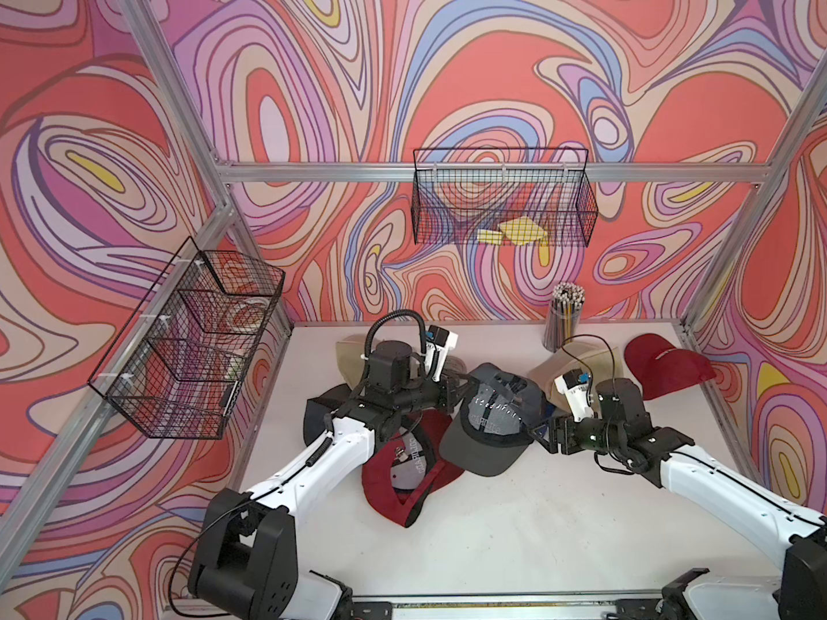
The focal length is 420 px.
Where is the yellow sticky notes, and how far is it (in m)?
(519, 229), 0.923 m
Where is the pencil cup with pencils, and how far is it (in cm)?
(564, 310), 104.6 cm
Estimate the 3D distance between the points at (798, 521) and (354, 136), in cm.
97.4
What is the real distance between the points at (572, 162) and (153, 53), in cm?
79.7
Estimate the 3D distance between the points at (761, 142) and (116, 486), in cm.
137.1
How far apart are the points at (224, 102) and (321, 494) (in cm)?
78.8
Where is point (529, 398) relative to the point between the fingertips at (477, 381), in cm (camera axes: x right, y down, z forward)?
10.2, 3.4, 2.2
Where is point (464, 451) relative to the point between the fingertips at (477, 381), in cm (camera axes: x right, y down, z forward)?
-2.7, 15.1, 8.8
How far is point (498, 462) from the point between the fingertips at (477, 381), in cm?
21.8
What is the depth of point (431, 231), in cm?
105.2
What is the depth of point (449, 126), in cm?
86.5
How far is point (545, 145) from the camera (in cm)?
90.6
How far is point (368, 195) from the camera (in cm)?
97.7
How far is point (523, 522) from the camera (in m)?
0.88
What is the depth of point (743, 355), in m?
1.03
